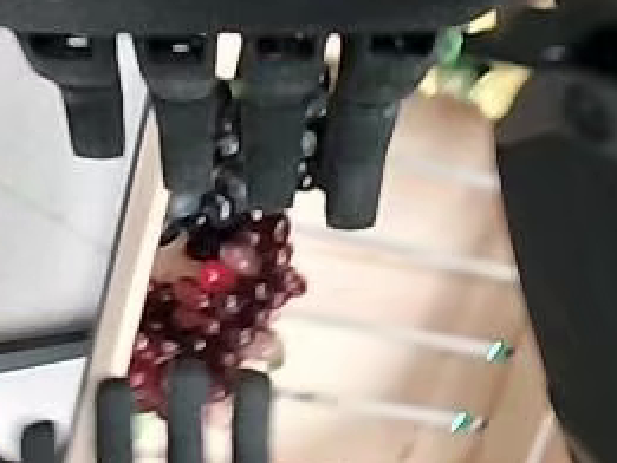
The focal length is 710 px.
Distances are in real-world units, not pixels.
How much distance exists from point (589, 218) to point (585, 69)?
14mm

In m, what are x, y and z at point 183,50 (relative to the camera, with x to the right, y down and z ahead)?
(-0.019, -0.027, 0.108)

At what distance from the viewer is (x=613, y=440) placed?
0.264 feet

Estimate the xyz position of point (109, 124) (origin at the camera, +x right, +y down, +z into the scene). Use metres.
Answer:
(-0.038, -0.021, 0.136)

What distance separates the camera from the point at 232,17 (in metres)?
0.09

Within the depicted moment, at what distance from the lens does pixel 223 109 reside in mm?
162

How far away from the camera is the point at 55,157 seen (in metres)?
0.76

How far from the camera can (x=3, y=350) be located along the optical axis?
2.530 ft

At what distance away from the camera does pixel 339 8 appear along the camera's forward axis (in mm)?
85

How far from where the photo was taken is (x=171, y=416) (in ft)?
0.76

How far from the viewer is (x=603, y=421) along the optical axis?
8.1 cm

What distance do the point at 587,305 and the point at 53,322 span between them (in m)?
0.83
